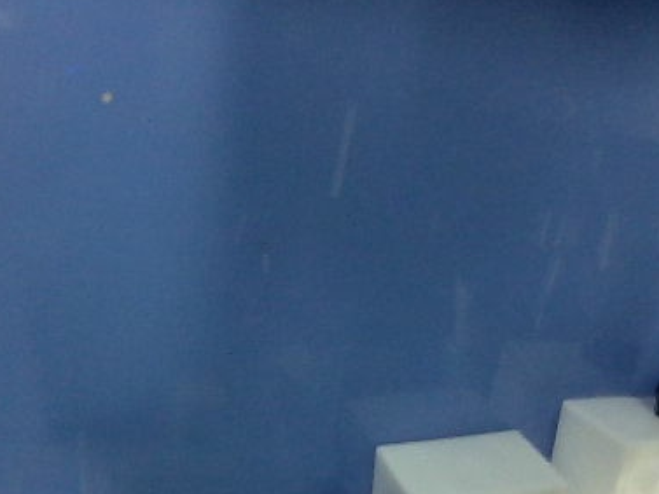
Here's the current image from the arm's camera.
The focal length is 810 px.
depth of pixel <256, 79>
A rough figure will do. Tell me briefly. From where the picture was taken, pixel <256, 79> is about 0.13 metres away.
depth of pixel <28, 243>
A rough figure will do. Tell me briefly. From where the picture was taken, pixel <28, 243> is about 0.13 metres away.
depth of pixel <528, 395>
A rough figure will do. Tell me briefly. From where the picture was taken, pixel <528, 395> is about 0.17 metres away.
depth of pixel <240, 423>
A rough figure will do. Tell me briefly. From where the picture was taken, pixel <240, 423> is about 0.15 metres away.
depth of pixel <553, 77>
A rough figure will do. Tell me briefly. From where the picture was taken, pixel <553, 77> is about 0.15 metres away.
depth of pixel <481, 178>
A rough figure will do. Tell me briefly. From where the picture was taken, pixel <481, 178> is about 0.15 metres away.
